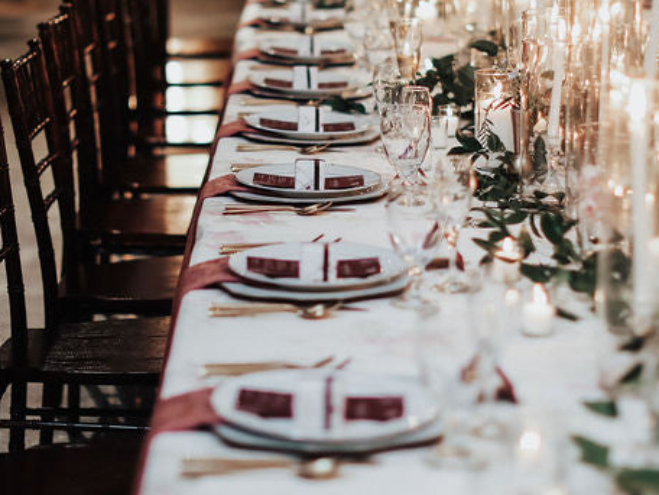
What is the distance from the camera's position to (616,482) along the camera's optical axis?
4.27 feet

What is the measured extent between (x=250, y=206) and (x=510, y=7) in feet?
3.48

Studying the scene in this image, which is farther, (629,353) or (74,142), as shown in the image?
(74,142)

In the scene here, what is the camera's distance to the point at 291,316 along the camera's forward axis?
205cm

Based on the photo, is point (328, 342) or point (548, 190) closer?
point (328, 342)

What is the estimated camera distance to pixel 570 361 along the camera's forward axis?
6.05 ft

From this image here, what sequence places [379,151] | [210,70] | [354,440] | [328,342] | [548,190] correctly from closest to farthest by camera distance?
[354,440] < [328,342] < [548,190] < [379,151] < [210,70]

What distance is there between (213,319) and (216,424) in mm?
392

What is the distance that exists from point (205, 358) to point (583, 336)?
502mm

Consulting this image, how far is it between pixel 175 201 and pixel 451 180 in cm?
186

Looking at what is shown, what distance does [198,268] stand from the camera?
2251 mm

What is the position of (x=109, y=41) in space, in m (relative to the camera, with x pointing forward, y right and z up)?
(4.27, -0.66, 0.61)

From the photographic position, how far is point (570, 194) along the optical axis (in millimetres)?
2204

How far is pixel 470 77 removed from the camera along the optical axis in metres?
2.94

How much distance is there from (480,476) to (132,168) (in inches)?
119

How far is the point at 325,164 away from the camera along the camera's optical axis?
8.89ft

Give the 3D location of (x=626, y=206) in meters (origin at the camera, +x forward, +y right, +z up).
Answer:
(1.76, 0.36, 0.05)

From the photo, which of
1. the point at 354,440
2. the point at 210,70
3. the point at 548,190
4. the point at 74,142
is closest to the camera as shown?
the point at 354,440

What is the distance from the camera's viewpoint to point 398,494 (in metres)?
1.51

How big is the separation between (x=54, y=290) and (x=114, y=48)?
1473 millimetres

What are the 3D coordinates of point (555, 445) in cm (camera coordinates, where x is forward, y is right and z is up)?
(118, 19, -16)

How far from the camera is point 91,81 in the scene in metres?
3.88

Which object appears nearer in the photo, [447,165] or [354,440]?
[354,440]
